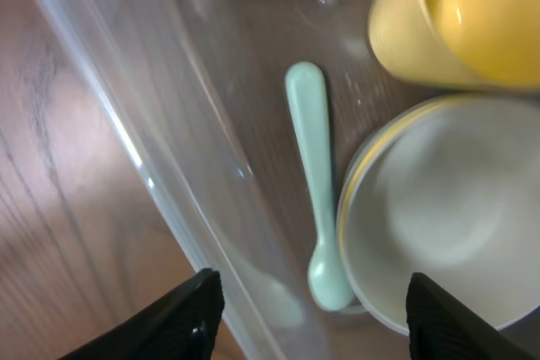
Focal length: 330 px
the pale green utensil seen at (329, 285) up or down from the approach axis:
down
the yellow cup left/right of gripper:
right
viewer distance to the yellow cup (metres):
0.101
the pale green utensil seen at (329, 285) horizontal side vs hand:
right
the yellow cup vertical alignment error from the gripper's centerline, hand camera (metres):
up: 0.064
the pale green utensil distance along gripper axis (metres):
0.093
